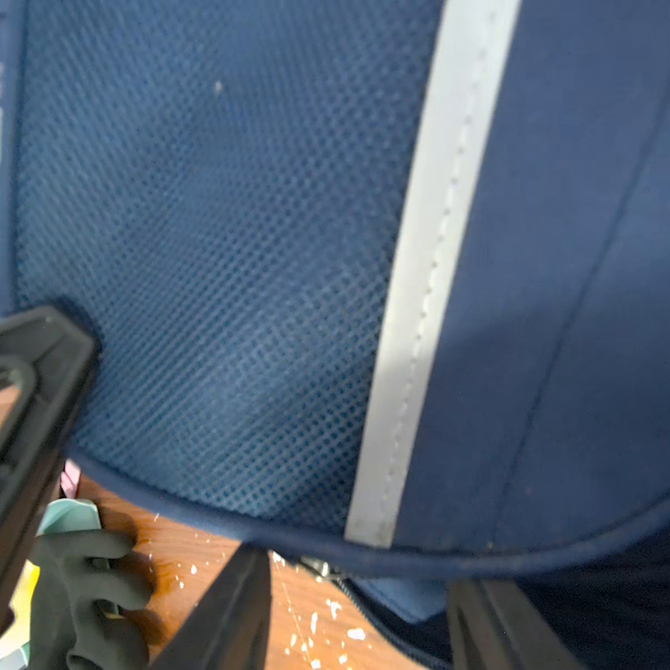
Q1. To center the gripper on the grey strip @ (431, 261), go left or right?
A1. Right

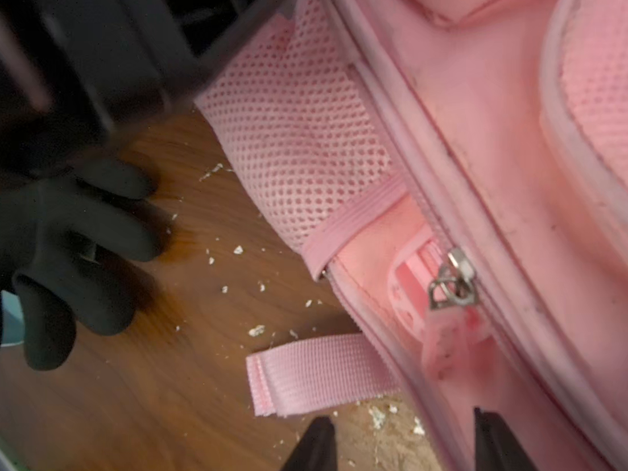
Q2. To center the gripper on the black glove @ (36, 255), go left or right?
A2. Left

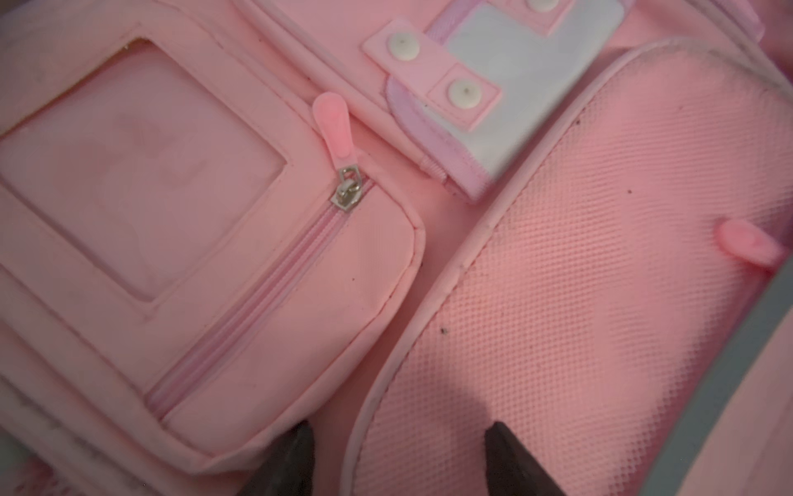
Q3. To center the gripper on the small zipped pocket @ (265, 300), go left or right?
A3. Left

